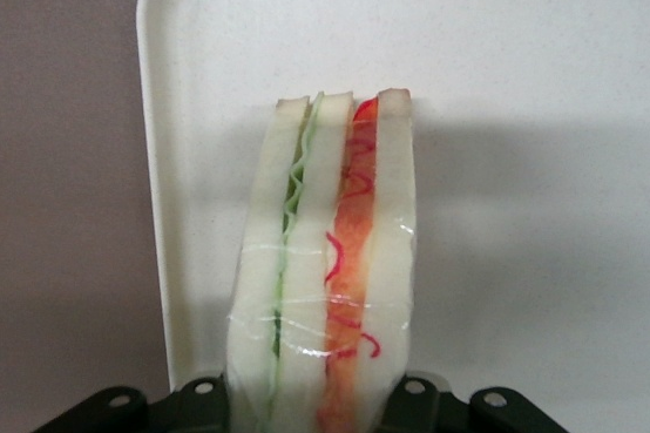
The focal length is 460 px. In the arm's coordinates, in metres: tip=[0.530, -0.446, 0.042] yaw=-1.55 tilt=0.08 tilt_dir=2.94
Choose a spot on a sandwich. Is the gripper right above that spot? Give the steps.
Sandwich: at (327, 279)
Going straight down, the gripper lands at: (331, 298)
Offset right in the image ≈ 0.006 m
Offset up in the image ≈ 0.045 m
Image right, in the arm's axes = (cos(yaw), sin(yaw)) = (cos(-1.55), sin(-1.55)) = (0.021, -1.000)
Image up, in the arm's axes = (-sin(yaw), cos(yaw)) = (1.000, 0.021)
Move = offset right × image right + offset up × image up = 0.006 × (0.021, -1.000) + 0.045 × (1.000, 0.021) = (0.045, -0.005) m
New position = tip + move = (0.530, -0.446) + (0.045, -0.005) = (0.575, -0.451) m
Distance to move = √(0.045² + (-0.005)²) = 0.045 m
Lined up (within 0.02 m)? 0.045 ≥ 0.02, so no
